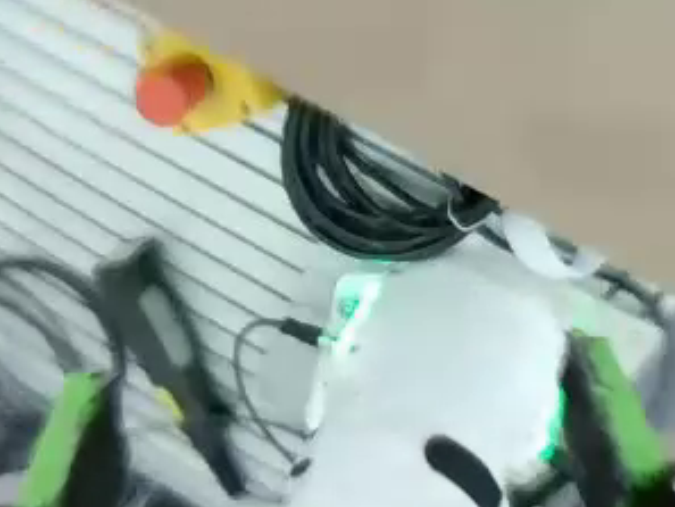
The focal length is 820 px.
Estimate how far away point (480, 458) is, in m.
0.41
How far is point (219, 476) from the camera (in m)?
0.70
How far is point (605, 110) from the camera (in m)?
0.36
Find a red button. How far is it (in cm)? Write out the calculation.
Location: (176, 85)
Endpoints: (144, 117), (196, 60)
Apparent span = √((196 − 144)² + (117 − 60)²) = 77 px
Real span ≈ 4.7 cm
Depth = focal length × real span ÷ apparent span = 820 × 4.7 ÷ 77 = 50.1 cm
